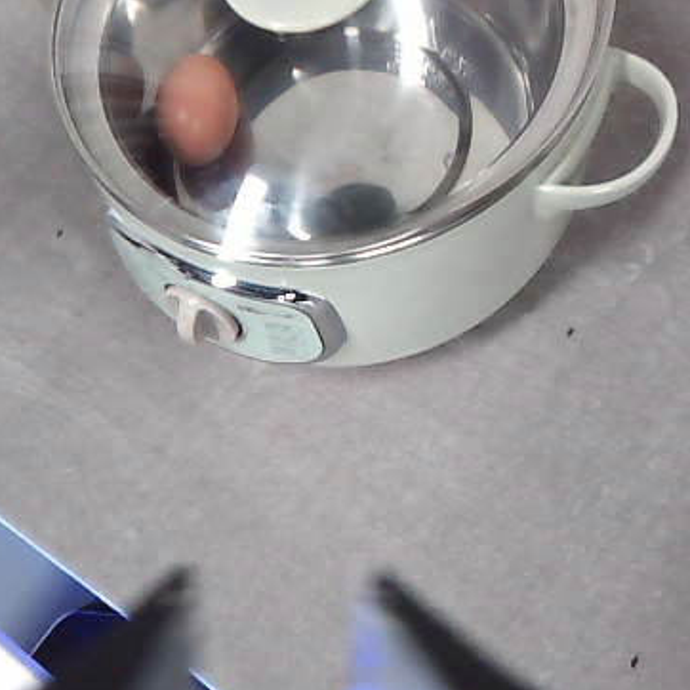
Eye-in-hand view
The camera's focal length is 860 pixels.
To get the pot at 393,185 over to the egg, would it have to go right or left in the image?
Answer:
left
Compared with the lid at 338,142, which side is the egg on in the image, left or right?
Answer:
left
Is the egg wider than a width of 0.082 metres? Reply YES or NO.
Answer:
NO
